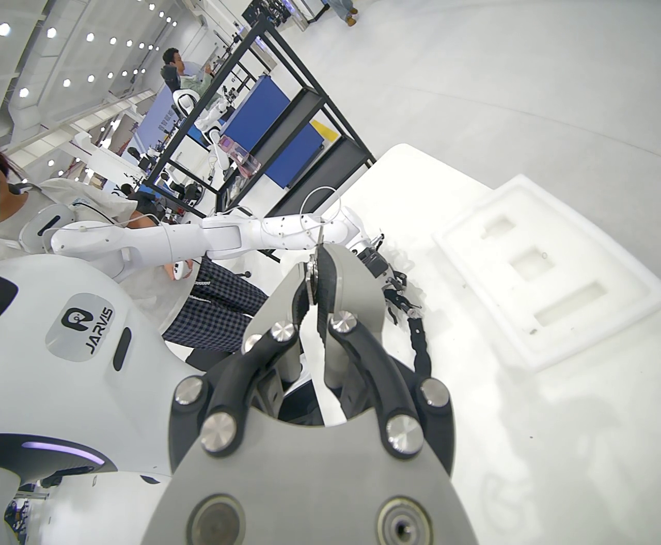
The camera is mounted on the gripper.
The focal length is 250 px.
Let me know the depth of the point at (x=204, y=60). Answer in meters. 5.586 meters
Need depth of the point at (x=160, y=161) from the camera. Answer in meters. 1.124 meters
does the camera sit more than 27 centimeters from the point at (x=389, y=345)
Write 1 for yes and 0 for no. 1
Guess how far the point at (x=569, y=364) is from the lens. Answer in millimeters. 335 millimeters
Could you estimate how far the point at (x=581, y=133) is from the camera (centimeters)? 106.7 centimeters
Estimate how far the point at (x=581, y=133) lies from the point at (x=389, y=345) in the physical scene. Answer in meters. 1.460 meters
